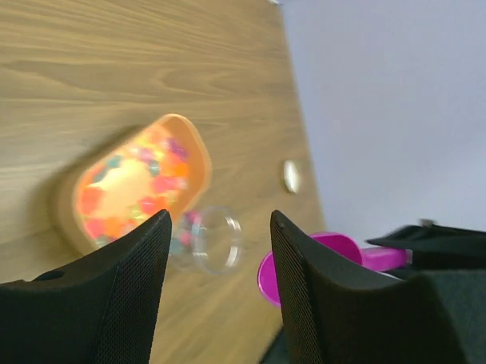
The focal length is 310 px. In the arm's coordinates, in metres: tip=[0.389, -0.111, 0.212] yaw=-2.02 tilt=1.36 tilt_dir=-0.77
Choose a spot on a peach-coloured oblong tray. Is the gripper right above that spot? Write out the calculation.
Peach-coloured oblong tray: pixel (154, 172)
Where the gripper would land: (26, 241)
Error right in the image ≈ 0.122 m
Error up in the image ≈ 0.093 m
Image right, in the arm's axes = (cos(yaw), sin(yaw)) = (cos(-2.02), sin(-2.02)) = (-0.434, -0.901)
Image up, in the arm's axes = (-sin(yaw), cos(yaw)) = (0.901, -0.434)
Move = error right × image right + error up × image up = 0.122 × (-0.434, -0.901) + 0.093 × (0.901, -0.434) = (0.031, -0.150) m
Target = tip + move = (0.389, -0.111) + (0.031, -0.150) = (0.420, -0.261) m
Length of the move = √(0.031² + (-0.150)²) = 0.153 m
Lined up (within 0.02 m)? 0.153 ≥ 0.02, so no
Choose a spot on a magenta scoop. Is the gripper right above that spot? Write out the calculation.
Magenta scoop: pixel (380, 259)
Where the gripper would land: (26, 241)
Error right in the image ≈ 0.233 m
Error up in the image ≈ -0.012 m
Image right, in the arm's axes = (cos(yaw), sin(yaw)) = (cos(-2.02), sin(-2.02)) = (-0.434, -0.901)
Image up, in the arm's axes = (-sin(yaw), cos(yaw)) = (0.901, -0.434)
Move = error right × image right + error up × image up = 0.233 × (-0.434, -0.901) + (-0.012) × (0.901, -0.434) = (-0.112, -0.205) m
Target = tip + move = (0.389, -0.111) + (-0.112, -0.205) = (0.277, -0.316) m
Length of the move = √((-0.112)² + (-0.205)²) = 0.234 m
Lined up (within 0.02 m)? 0.234 ≥ 0.02, so no
